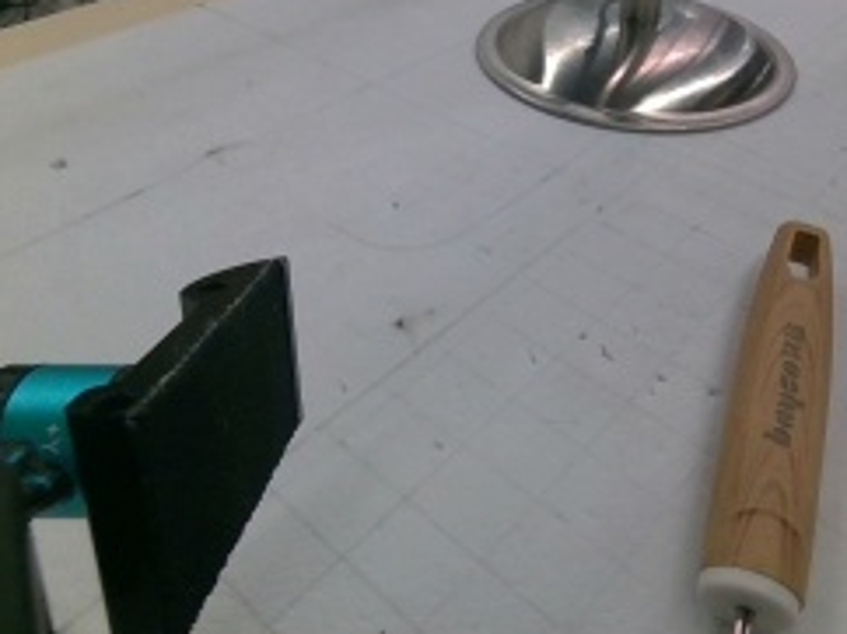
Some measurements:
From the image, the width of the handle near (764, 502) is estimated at 0.9 inches.
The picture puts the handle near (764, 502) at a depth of 6.3 inches.
